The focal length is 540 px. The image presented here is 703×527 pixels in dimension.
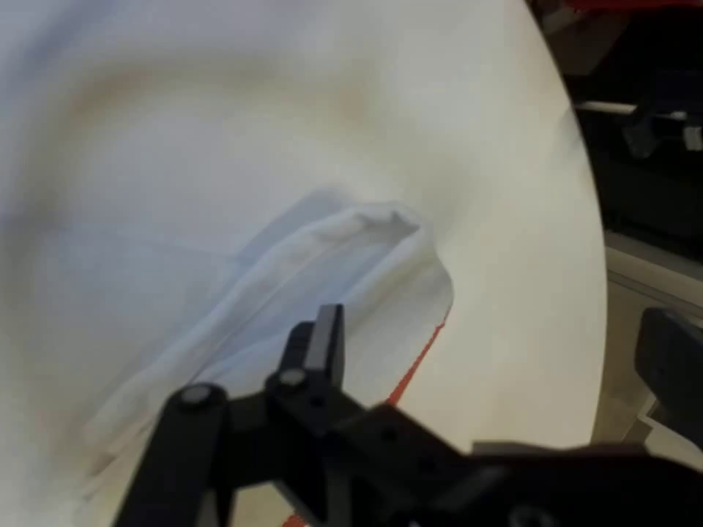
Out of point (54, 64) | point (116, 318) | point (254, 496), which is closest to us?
point (54, 64)

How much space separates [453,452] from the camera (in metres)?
0.087

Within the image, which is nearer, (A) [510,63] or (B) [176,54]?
(B) [176,54]

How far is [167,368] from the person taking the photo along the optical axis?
0.174 metres

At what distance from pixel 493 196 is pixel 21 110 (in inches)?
7.22

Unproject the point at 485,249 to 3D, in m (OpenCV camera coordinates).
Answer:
(0.065, -0.007, 0.256)

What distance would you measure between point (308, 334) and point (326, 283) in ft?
0.150

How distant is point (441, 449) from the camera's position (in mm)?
88

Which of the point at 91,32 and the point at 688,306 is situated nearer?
the point at 91,32

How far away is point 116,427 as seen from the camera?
0.172 meters

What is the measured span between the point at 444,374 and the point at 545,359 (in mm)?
96

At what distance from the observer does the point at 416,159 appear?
0.210 m

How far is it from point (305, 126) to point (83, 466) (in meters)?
0.128

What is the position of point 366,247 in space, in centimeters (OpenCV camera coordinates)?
(0.6, -0.6, 19.5)

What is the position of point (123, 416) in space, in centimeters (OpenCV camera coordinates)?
(-7.1, 4.8, 17.2)

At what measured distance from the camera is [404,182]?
211 millimetres

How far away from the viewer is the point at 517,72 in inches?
8.95

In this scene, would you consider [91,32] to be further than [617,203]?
No

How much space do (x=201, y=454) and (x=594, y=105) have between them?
0.801ft

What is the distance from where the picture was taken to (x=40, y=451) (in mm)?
164

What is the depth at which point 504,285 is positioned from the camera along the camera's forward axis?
277mm

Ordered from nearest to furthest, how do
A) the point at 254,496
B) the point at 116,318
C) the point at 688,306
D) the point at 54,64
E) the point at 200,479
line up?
the point at 200,479 → the point at 54,64 → the point at 116,318 → the point at 254,496 → the point at 688,306

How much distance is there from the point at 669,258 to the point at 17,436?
1.478 meters
